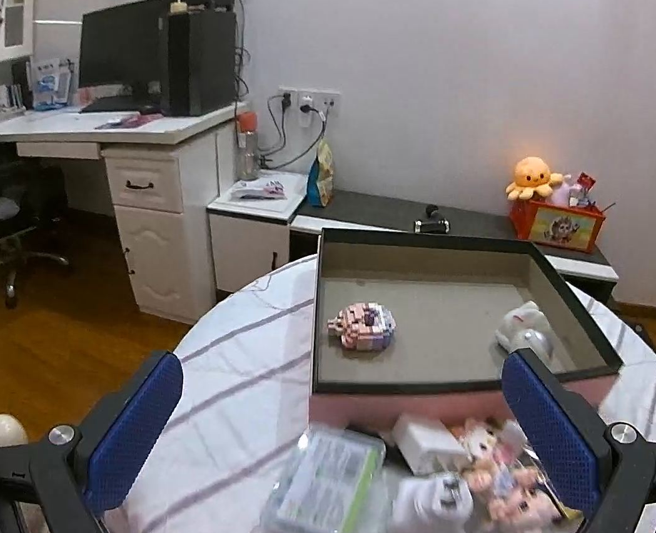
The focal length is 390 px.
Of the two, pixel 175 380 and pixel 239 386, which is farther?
pixel 239 386

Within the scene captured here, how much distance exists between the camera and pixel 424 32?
1.156 meters

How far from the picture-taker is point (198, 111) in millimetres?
1165

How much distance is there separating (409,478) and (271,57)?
4.789ft

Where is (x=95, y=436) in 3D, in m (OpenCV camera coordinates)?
(-0.050, 0.038, 0.066)

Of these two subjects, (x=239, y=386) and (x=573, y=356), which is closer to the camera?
(x=239, y=386)

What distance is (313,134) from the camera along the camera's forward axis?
142.8cm

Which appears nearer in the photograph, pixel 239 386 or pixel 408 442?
pixel 408 442

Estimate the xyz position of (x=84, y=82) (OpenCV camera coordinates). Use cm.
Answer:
(-111.0, -79.9, 133.3)

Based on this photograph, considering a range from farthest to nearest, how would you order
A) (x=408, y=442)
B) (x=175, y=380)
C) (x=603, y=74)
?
1. (x=603, y=74)
2. (x=408, y=442)
3. (x=175, y=380)

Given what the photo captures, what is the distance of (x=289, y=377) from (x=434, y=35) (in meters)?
1.298

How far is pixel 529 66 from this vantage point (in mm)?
1125

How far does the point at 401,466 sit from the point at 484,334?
0.187 m

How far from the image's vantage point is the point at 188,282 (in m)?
1.278

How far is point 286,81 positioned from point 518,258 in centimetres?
120.9

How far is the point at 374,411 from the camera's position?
27.3 cm

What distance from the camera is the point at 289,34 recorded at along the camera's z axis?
125.6 centimetres

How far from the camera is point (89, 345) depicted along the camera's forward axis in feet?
4.032

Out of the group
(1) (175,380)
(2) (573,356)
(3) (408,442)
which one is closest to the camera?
(1) (175,380)

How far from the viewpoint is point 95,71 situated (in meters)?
1.298

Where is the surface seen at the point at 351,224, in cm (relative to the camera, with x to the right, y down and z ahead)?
(7.9, -14.0, 127.3)

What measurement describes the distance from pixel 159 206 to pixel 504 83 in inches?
50.15

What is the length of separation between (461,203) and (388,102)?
0.487m
